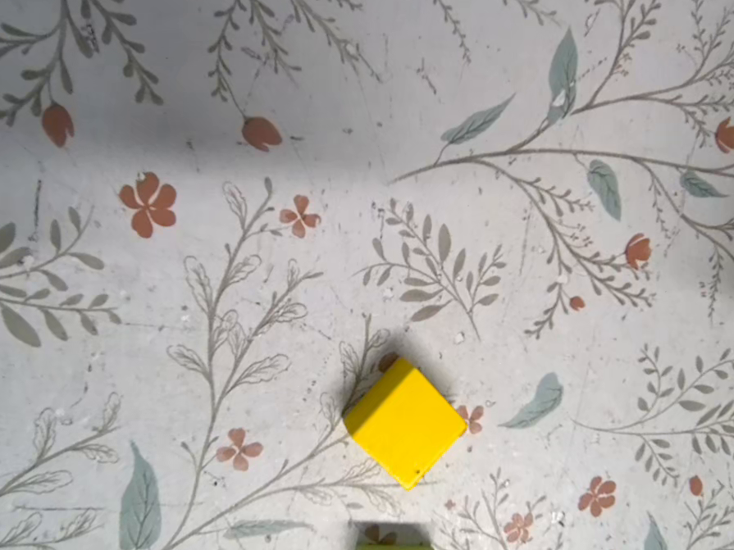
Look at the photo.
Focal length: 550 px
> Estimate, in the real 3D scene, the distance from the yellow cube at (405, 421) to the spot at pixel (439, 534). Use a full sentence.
The actual distance between the yellow cube at (405, 421) and the spot at pixel (439, 534) is close to 5.5 cm.
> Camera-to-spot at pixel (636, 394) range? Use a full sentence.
The scene depth at the spot at pixel (636, 394) is 22.0 cm.
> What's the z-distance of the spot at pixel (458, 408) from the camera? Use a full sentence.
The range from the camera to the spot at pixel (458, 408) is 20.2 cm.
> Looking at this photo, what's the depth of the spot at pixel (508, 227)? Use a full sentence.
The estimated depth of the spot at pixel (508, 227) from the camera is 19.9 cm.
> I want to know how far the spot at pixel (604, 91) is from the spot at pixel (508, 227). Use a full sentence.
The direct distance between the spot at pixel (604, 91) and the spot at pixel (508, 227) works out to 5.7 cm.
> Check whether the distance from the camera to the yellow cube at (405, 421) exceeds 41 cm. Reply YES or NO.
NO
